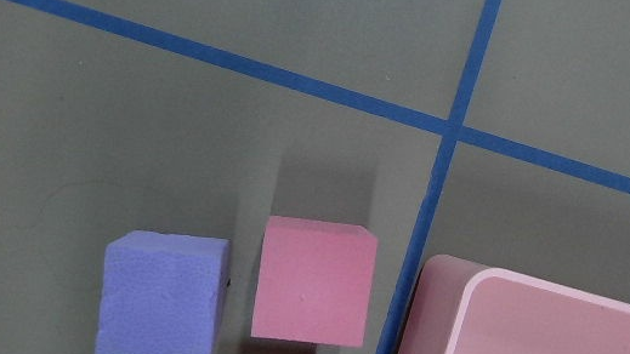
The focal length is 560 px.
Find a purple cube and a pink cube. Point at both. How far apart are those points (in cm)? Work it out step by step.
Purple cube: pixel (165, 280), depth: about 28.9 cm
Pink cube: pixel (316, 270), depth: about 29.4 cm
Offset across the image: about 7.7 cm
Depth offset = 29.4 - 28.9 = 0.5 cm
Total distance = sqrt(offset across the image^2 + depth offset^2) = sqrt(7.7^2 + 0.5^2) = 7.7 cm
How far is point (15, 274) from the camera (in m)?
0.340
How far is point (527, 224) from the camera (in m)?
0.362
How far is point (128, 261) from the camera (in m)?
0.287
